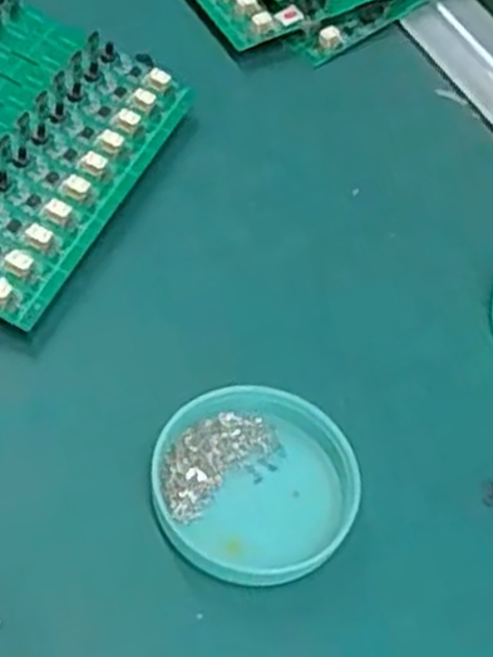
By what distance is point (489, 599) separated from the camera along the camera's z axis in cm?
31.0

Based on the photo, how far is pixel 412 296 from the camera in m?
0.38

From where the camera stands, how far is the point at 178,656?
28.6cm

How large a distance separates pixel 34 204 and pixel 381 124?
16.2cm

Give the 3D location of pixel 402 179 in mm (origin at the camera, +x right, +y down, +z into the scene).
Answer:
(65, -62, 414)

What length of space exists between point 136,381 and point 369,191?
13.4cm

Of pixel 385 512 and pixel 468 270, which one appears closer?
pixel 385 512

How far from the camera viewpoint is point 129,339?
0.35m

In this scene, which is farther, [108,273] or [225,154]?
[225,154]

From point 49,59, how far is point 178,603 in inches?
9.03

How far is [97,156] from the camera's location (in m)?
0.38

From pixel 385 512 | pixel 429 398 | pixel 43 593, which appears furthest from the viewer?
pixel 429 398

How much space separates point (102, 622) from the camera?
0.29 meters

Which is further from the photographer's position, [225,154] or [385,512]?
[225,154]

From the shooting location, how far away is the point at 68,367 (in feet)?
1.12

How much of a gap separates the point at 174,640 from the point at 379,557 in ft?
0.23

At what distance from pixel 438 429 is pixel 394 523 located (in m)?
0.04

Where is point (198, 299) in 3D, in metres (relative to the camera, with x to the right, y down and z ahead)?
(-0.018, -0.011, 0.368)

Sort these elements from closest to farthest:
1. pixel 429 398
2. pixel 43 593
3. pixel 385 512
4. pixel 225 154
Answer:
pixel 43 593, pixel 385 512, pixel 429 398, pixel 225 154

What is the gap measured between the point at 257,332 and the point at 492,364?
0.09 metres

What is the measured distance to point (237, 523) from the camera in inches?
12.26

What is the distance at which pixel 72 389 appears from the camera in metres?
0.34

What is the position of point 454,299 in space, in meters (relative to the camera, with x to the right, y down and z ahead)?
(0.079, -0.011, 0.379)
